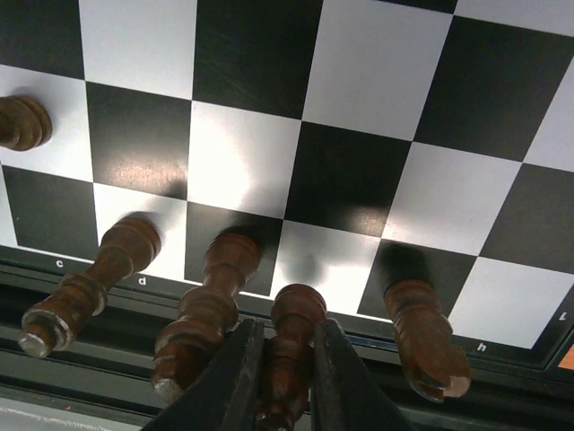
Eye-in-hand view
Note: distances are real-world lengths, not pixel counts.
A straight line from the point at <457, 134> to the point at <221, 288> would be 7.8 centimeters long.
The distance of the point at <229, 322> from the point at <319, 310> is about 2.8 centimeters.
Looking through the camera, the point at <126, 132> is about 10.5 centimeters away.
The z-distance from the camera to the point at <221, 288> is 9.9 centimeters.
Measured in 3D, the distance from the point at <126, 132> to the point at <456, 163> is 9.7 centimeters.
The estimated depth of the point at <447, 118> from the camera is 9.5 centimeters.
